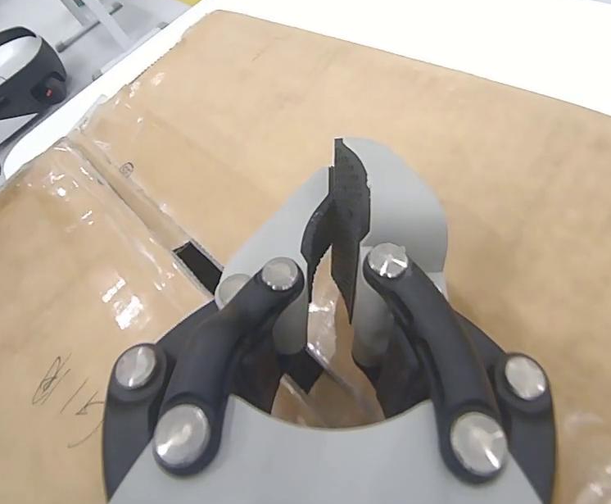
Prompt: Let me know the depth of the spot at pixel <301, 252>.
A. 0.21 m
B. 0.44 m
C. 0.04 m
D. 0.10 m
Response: D. 0.10 m

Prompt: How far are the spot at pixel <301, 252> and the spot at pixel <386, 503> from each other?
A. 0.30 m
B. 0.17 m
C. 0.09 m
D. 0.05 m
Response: D. 0.05 m

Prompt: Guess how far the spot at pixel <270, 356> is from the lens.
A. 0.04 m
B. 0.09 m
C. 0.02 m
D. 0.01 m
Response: B. 0.09 m

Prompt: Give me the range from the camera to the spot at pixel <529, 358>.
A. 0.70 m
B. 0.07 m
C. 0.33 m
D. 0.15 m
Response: B. 0.07 m

